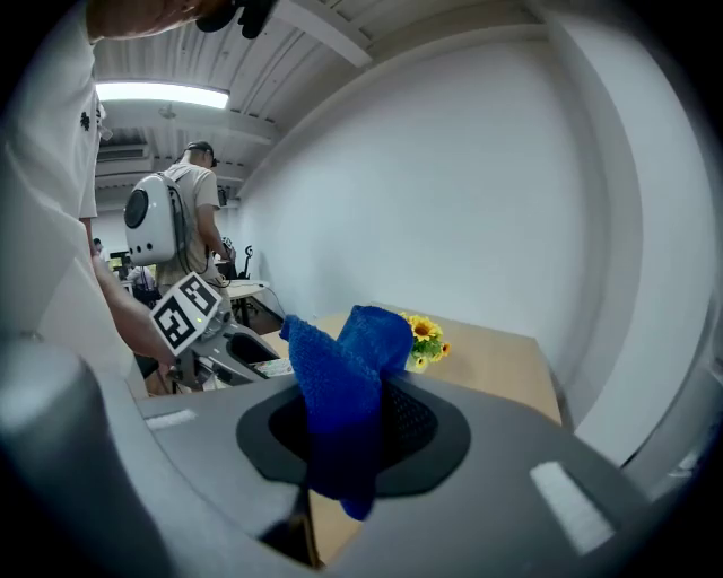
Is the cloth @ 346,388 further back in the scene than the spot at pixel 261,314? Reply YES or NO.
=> NO
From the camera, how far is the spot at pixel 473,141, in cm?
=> approximately 61.4 cm
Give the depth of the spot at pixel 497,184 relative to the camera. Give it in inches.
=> approximately 23.8 in
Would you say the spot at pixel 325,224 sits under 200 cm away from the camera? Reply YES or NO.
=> YES
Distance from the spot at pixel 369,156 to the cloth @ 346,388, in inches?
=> approximately 52.1 in
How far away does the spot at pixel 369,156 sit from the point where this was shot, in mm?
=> approximately 1008 mm
